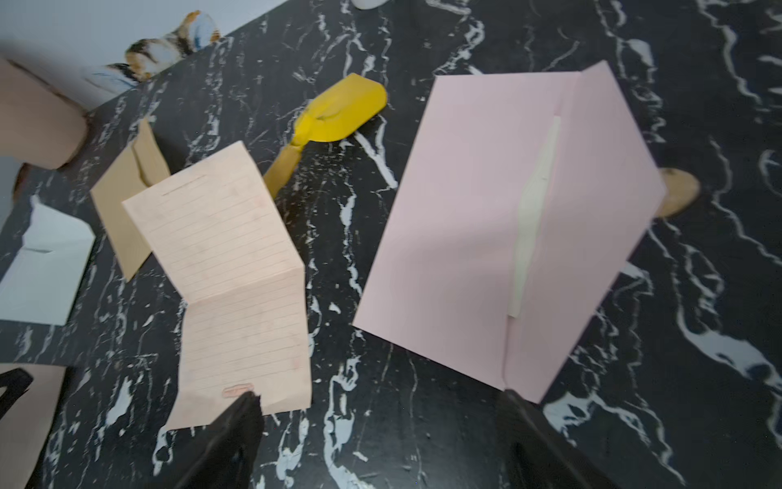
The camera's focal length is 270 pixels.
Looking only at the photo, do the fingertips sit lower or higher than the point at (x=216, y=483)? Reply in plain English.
The fingertips are higher in the photo.

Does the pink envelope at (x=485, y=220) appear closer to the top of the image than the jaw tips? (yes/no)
Yes.

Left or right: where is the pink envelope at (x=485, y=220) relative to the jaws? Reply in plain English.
Aligning the TCP with the pink envelope at (x=485, y=220) requires a shift to the right.

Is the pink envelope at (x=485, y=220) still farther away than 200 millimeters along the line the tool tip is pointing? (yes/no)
No

